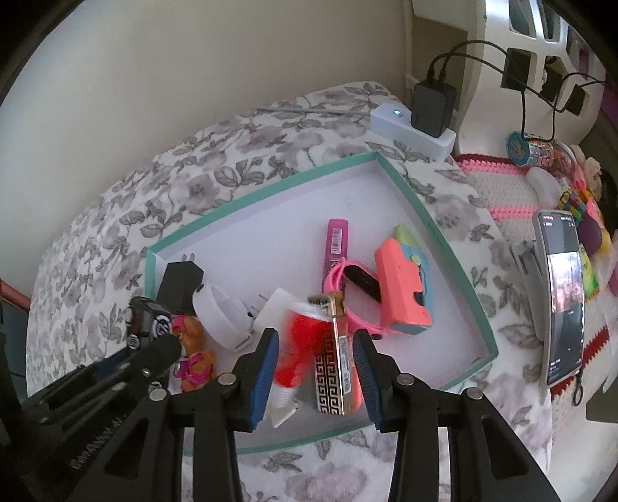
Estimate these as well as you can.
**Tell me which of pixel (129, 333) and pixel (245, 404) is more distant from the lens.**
Pixel (129, 333).

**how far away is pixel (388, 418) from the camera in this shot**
6.2cm.

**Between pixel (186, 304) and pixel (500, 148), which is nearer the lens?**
Pixel (186, 304).

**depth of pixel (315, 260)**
21.9cm.

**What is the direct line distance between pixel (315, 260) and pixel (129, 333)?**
16.7cm.

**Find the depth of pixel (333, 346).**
14.2cm.

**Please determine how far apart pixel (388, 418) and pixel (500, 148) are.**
38.6cm.

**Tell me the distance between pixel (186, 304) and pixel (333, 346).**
14.7cm.

